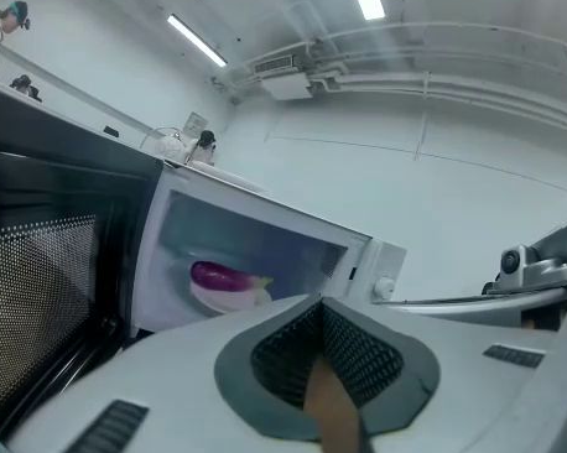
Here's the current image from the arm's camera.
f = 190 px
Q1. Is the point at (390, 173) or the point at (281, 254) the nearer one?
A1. The point at (281, 254), I think.

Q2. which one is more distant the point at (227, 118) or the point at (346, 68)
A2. Looks like the point at (227, 118).

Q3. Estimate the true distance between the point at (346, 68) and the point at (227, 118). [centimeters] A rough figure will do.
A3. Looks like 328 centimeters.

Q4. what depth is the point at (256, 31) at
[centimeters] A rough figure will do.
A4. Estimated at 209 centimeters.

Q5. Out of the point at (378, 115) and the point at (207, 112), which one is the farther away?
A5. The more distant is the point at (207, 112).

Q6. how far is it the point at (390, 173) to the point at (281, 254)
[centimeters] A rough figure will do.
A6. They're about 195 centimeters apart.

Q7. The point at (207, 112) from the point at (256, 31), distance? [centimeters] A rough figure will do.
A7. roughly 221 centimeters

